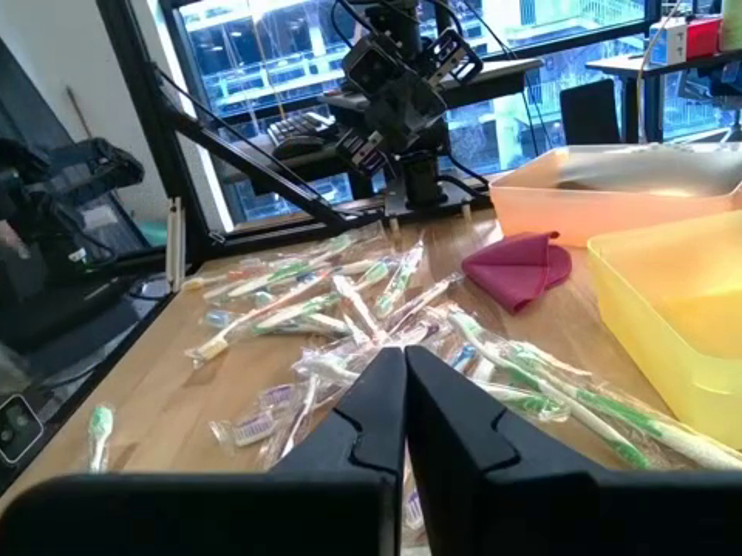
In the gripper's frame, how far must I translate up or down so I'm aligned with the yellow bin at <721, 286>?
The up/down move of the end effector in its own frame that lines it up with the yellow bin at <721, 286> is 9.5 centimetres down.
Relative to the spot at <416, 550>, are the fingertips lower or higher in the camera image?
The fingertips are higher in the camera image.
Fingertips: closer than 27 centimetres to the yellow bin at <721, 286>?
no
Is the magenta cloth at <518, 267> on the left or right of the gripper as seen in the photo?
That's right.
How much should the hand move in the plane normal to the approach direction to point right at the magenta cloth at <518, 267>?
Go 14.8 centimetres to the right and 11.5 centimetres down.
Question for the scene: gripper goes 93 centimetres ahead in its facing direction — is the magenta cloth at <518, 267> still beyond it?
no
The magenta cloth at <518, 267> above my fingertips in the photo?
Yes.
